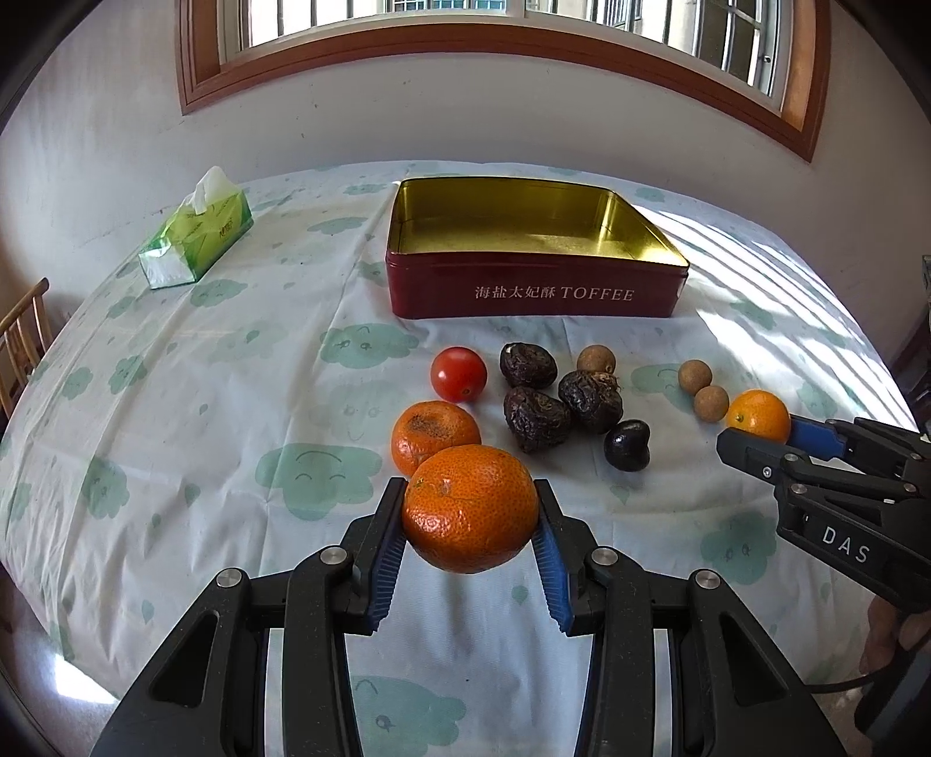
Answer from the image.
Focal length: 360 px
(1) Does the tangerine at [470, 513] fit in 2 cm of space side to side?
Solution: nope
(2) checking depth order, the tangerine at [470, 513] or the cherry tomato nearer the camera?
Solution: the tangerine
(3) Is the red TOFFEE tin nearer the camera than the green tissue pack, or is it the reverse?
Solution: the red TOFFEE tin
